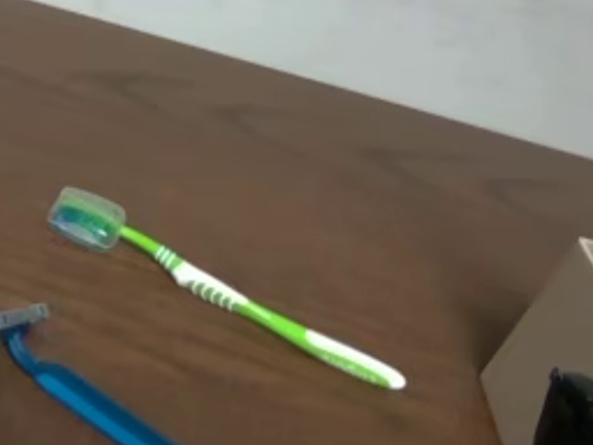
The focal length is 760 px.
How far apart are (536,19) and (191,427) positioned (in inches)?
17.87

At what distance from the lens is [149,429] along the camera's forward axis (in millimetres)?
290

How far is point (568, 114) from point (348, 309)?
358mm

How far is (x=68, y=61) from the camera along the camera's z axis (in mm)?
505

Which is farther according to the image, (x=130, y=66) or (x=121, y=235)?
(x=130, y=66)

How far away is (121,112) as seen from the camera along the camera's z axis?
0.480m

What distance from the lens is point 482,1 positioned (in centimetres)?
60.3

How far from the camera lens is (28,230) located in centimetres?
35.9

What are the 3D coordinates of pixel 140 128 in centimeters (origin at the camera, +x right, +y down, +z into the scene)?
(-10.1, -6.0, 47.3)

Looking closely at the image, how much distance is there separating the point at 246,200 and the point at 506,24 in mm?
290

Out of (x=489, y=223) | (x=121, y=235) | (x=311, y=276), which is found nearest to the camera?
(x=121, y=235)

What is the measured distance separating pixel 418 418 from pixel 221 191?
16.8 cm

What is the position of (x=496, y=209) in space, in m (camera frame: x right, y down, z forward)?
(0.135, -0.011, 0.557)

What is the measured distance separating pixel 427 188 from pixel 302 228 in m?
0.132

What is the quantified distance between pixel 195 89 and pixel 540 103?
29.9 centimetres

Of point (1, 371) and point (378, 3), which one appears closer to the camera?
point (1, 371)

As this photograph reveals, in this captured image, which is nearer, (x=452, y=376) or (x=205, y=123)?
(x=452, y=376)

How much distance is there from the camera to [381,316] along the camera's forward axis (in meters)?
0.413

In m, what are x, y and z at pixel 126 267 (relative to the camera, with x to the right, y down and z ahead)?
(-0.084, 0.022, 0.366)

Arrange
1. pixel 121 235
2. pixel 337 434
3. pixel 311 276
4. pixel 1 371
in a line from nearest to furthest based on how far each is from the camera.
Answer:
pixel 1 371, pixel 337 434, pixel 121 235, pixel 311 276

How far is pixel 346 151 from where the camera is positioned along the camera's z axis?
21.57 inches

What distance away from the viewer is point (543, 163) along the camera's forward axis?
657mm

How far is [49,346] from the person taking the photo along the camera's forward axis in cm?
30.9
